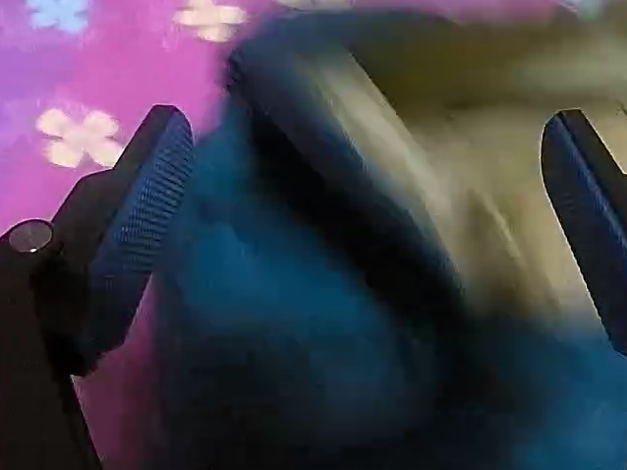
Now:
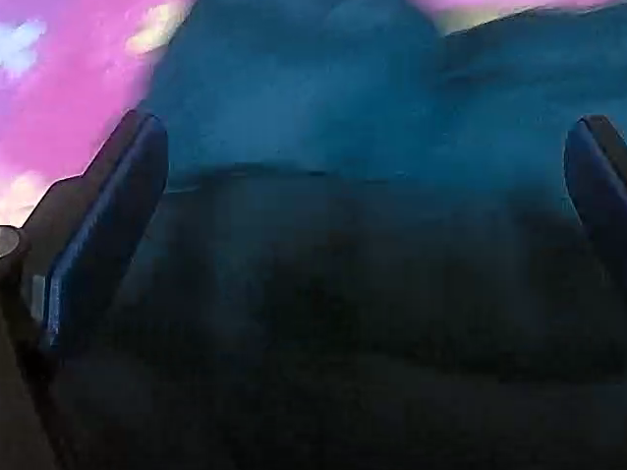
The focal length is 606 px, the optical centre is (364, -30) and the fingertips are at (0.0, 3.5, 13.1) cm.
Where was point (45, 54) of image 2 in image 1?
[98, 20]
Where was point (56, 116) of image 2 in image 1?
[119, 71]
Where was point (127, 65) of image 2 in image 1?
[180, 35]
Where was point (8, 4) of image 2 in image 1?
out of view
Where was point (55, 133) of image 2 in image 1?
[120, 84]
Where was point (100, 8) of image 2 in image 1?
out of view
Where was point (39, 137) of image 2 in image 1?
[105, 86]
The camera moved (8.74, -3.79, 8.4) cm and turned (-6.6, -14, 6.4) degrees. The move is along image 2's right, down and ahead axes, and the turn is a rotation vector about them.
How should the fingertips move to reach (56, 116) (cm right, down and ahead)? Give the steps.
Match in image 1: (119, 71)
Lens distortion: too large to triangulate
Estimated depth ~ 23.6 cm
Right of the camera ~ -13.5 cm
Down from the camera ~ 6.4 cm
Offset = (right, down, depth) - fingertips = (-13.5, 6.4, 23.6) - (0.0, 3.5, 13.1) = (-13.5, 2.9, 10.5) cm
Between the fingers? no
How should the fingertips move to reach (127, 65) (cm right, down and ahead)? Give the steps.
Match in image 1: (180, 35)
Lens distortion: large, but it has little effect on this depth
With the camera's turn undone = (180, 35) rotated by (6.6, 14, -6.4) degrees = (338, -25)
Disparity in x = 338 - 127 = 211 px
Pixels from centre = 338 - 364 = -26 px
Depth = (focal length * move right - pixels from centre * move ahead) / disparity = (606 * 8.74 - (-26) * 8.4) / 211 = (5296.44 - (-218.4)) / 211 = 5514.84 / 211 = 26.1 cm
Right of the camera ~ -10.9 cm
Down from the camera ~ 4.4 cm
Offset = (right, down, depth) - fingertips = (-10.9, 4.4, 26.1) - (0.0, 3.5, 13.1) = (-10.9, 0.9, 13.0) cm
Between the fingers? no
